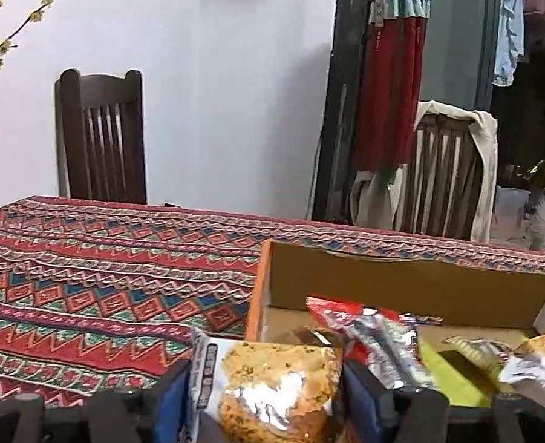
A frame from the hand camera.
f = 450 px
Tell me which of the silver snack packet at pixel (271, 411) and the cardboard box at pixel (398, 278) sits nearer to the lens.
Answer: silver snack packet
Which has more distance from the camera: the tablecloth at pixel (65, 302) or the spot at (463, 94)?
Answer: spot at (463, 94)
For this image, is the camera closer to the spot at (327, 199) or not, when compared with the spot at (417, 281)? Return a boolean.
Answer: False
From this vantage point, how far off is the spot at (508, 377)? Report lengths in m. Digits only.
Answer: 0.273
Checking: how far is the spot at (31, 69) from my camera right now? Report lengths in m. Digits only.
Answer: 0.696
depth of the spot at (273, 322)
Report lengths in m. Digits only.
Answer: 0.423
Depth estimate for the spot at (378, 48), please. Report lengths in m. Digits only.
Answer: 1.501
